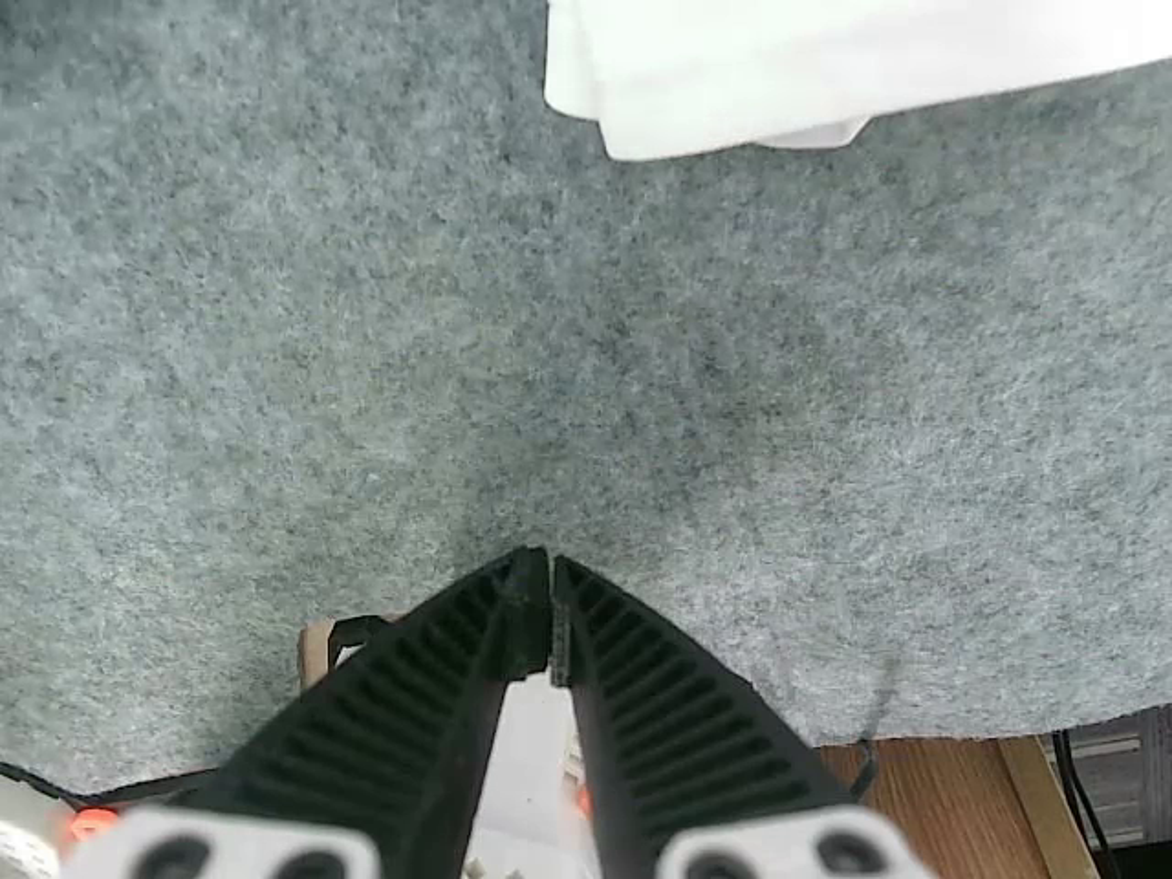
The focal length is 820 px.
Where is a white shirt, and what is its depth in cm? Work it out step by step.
Pixel: (824, 63)
Edges: (544, 80), (1061, 80)
Size in the image = 1061 − 544 = 517 px
Physical size ≈ 8.4 cm
Depth = focal length × physical size ÷ size in the image = 820 × 8.4 ÷ 517 = 13.3 cm
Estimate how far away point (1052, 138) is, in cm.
15.6
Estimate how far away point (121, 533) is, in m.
0.23
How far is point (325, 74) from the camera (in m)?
0.16
